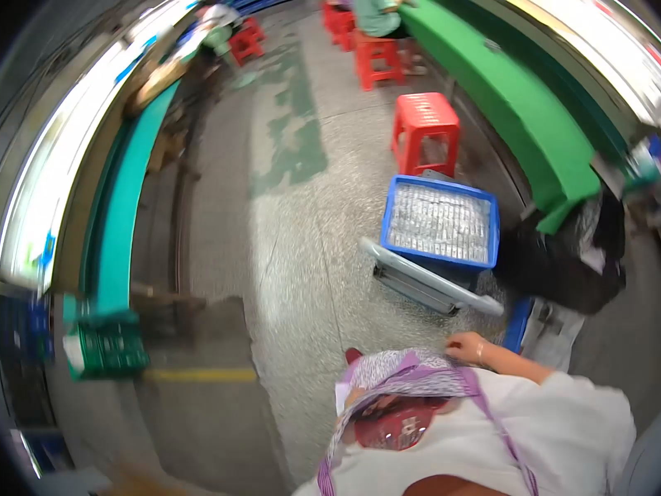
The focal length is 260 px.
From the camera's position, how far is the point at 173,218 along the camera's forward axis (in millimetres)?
1791

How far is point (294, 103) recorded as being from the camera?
1.888 m

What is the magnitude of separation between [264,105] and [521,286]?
2341 millimetres

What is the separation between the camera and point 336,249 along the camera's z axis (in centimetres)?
146.5

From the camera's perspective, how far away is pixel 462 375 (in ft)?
0.800

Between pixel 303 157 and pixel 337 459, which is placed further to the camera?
pixel 303 157

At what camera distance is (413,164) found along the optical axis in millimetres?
1342

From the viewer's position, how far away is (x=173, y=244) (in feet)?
5.725

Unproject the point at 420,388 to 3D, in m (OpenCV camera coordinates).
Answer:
(0.106, 0.167, 0.256)

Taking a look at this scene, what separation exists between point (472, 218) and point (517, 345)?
26.20 inches

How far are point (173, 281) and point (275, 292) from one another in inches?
36.13

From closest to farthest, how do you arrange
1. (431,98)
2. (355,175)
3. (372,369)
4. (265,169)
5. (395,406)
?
1. (395,406)
2. (372,369)
3. (431,98)
4. (355,175)
5. (265,169)

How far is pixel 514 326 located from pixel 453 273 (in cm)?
47.8

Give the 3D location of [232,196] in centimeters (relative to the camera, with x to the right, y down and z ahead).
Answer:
(-71.3, -37.5, 173.7)

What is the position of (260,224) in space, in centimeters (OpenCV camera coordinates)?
(-46.6, -16.0, 164.3)

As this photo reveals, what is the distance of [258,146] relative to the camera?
1850 mm

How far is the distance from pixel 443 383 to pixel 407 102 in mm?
1333

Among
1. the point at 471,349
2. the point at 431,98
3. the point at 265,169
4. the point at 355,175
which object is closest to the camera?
the point at 471,349

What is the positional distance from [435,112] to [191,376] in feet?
7.641

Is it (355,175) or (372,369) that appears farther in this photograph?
(355,175)

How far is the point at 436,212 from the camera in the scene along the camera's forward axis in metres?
1.098

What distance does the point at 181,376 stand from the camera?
61.09 inches

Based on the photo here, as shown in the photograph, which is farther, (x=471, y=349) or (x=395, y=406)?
(x=471, y=349)
